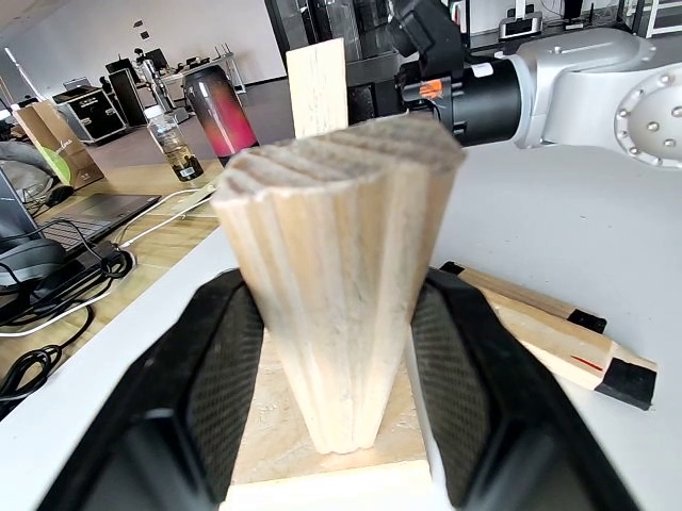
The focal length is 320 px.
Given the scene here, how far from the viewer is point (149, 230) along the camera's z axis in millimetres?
571

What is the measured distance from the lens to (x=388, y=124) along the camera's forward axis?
0.07 m

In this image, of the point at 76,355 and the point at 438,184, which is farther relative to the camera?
the point at 76,355

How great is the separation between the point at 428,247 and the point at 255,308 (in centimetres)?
4.6

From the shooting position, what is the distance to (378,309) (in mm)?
81

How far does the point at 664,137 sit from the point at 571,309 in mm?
129

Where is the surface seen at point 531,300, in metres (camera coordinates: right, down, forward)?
(0.155, 0.028, 0.261)

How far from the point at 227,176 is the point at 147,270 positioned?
0.48 metres

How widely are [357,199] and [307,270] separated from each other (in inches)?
0.79

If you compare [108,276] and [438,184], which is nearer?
[438,184]

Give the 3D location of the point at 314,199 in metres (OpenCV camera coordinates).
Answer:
(-0.005, -0.013, 0.062)

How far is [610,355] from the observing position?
211 millimetres

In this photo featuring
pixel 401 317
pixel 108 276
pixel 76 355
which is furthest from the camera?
pixel 108 276

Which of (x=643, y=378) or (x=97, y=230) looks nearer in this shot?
(x=643, y=378)

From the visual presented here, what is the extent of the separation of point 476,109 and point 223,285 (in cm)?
20.5

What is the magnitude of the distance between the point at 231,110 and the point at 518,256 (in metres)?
0.56

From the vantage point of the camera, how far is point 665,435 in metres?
0.19

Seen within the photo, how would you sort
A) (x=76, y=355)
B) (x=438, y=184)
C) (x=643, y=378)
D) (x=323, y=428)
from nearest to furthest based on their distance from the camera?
(x=438, y=184), (x=323, y=428), (x=643, y=378), (x=76, y=355)

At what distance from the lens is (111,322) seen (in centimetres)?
38.8

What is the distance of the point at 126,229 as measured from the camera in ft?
1.97

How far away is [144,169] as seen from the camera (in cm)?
84.2

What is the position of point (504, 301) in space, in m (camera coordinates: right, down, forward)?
(0.130, 0.028, 0.253)

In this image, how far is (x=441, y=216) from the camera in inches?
2.68
